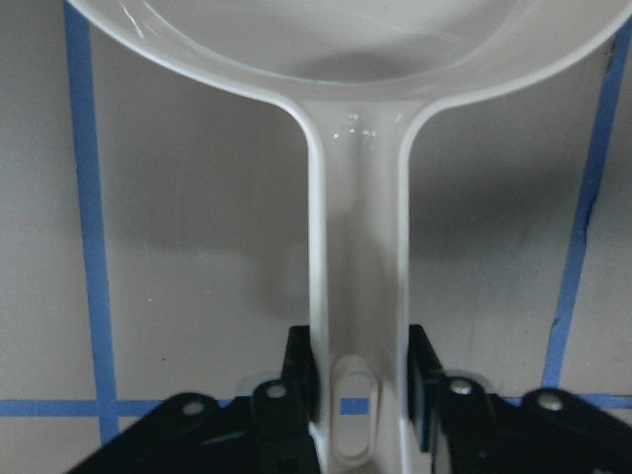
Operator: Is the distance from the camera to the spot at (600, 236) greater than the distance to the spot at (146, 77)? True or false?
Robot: True.
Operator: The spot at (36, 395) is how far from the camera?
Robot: 230 mm.
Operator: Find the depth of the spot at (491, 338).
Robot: 244 mm.
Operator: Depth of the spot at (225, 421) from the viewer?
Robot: 106 mm.
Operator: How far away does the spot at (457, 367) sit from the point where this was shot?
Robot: 247 mm.
